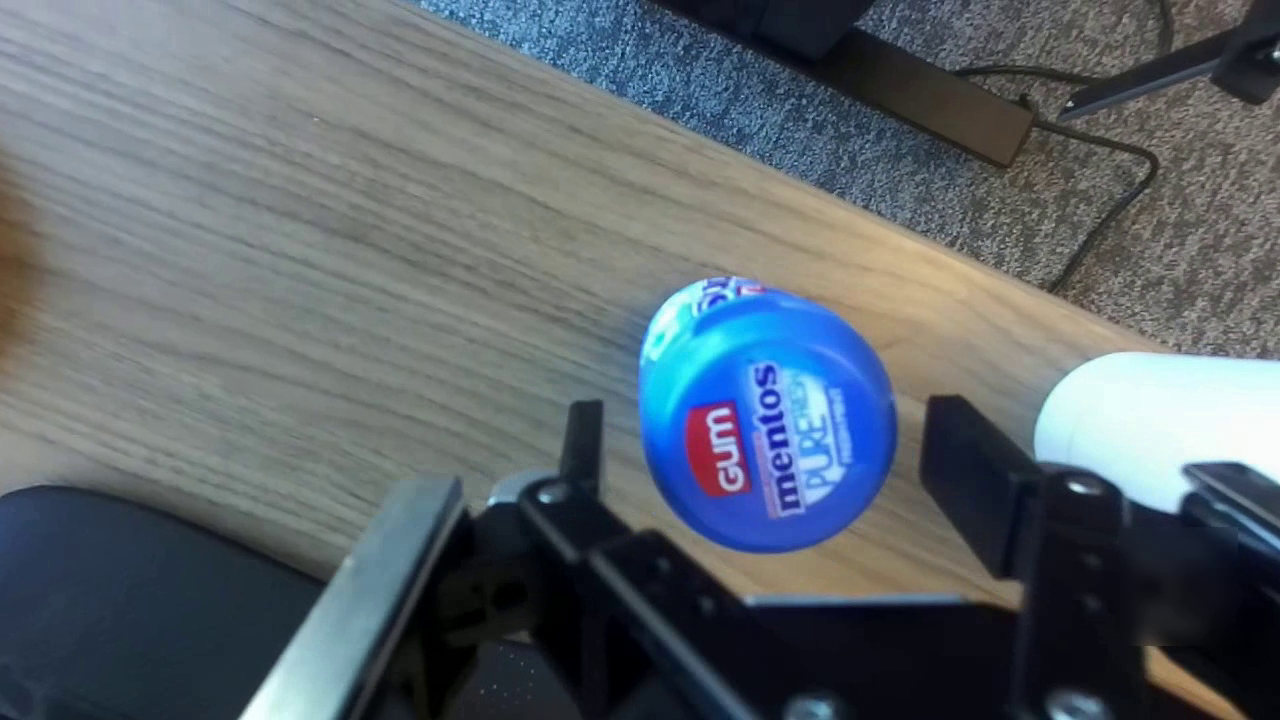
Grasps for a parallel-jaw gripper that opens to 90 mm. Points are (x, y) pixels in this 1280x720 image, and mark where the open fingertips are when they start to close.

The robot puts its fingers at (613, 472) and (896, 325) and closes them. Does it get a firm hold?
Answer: Yes

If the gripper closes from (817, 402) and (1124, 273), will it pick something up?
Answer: No

